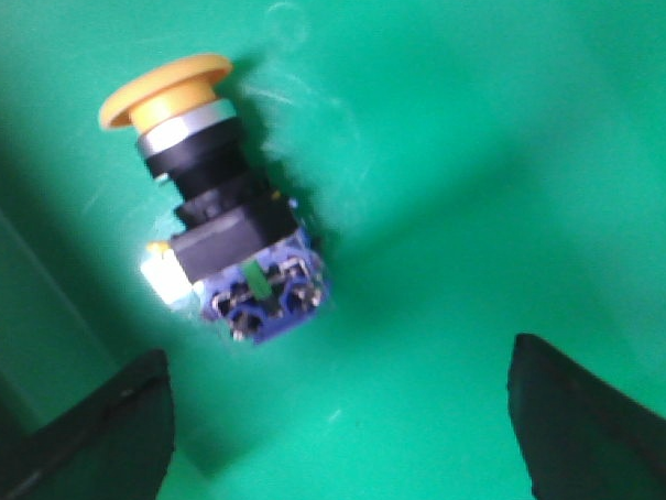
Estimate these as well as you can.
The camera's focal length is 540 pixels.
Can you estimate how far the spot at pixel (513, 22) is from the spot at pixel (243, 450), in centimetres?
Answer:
That's roughly 17.3 centimetres.
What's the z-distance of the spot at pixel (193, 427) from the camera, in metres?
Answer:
About 0.193 metres.
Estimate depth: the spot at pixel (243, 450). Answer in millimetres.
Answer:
198 millimetres or so.
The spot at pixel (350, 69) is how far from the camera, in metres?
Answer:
It's 0.175 metres away.
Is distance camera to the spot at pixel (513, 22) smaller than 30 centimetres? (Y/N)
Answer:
Y
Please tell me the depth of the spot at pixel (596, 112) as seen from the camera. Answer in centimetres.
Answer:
I'd say 18.0 centimetres.
